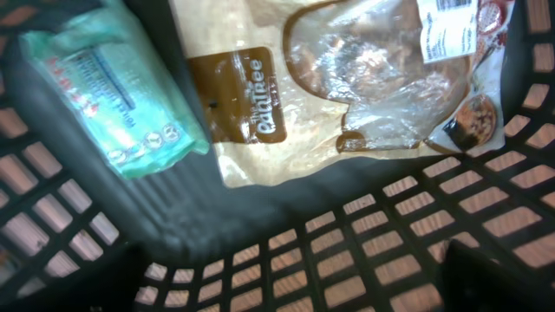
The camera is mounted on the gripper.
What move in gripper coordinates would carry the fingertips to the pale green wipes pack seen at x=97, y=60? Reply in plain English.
Go 11.9 cm to the left, 4.8 cm up and 12.3 cm forward.
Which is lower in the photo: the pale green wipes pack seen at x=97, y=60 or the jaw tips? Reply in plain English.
The jaw tips are lower in the photo.
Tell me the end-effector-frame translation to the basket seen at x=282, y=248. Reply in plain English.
The fingertips will meet the basket seen at x=282, y=248 after a gripper-frame move of 0.4 cm to the right, 10.2 cm down and 10.9 cm forward.
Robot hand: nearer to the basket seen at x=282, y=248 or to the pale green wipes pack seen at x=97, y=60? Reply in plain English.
Closer one's the basket.
